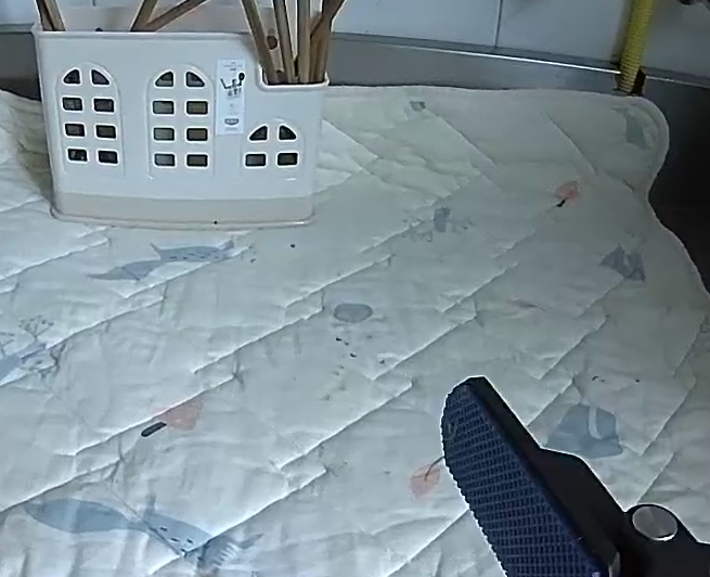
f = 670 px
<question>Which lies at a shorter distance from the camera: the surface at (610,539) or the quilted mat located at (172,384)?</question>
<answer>surface at (610,539)</answer>
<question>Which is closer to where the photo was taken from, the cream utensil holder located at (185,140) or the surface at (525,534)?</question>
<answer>surface at (525,534)</answer>
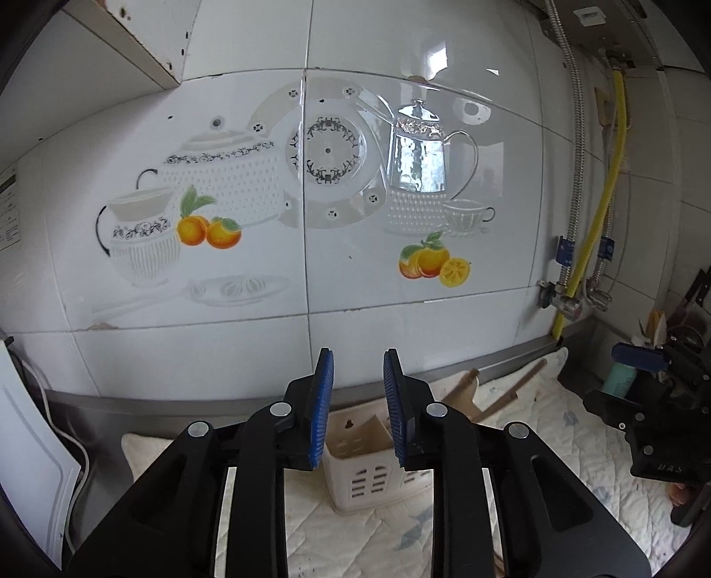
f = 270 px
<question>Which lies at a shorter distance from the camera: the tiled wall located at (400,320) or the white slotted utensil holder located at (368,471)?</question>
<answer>white slotted utensil holder</answer>
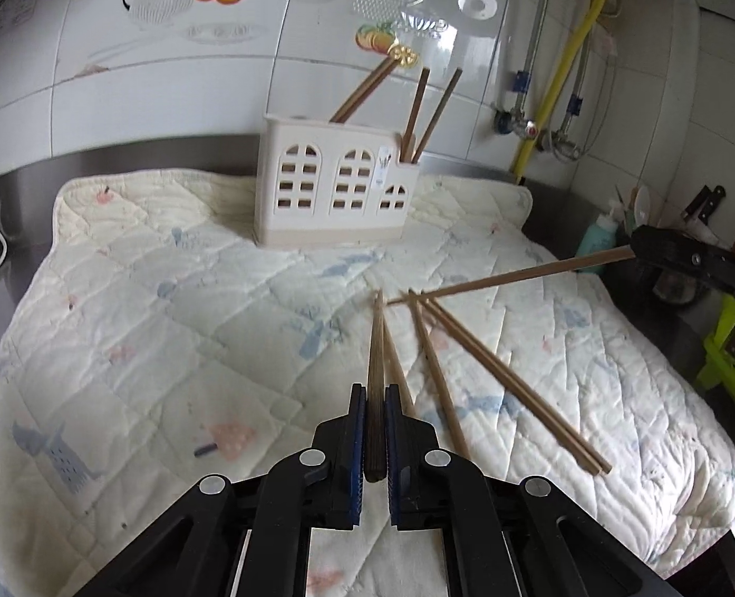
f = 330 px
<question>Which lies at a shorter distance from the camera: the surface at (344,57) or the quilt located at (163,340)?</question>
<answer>quilt located at (163,340)</answer>
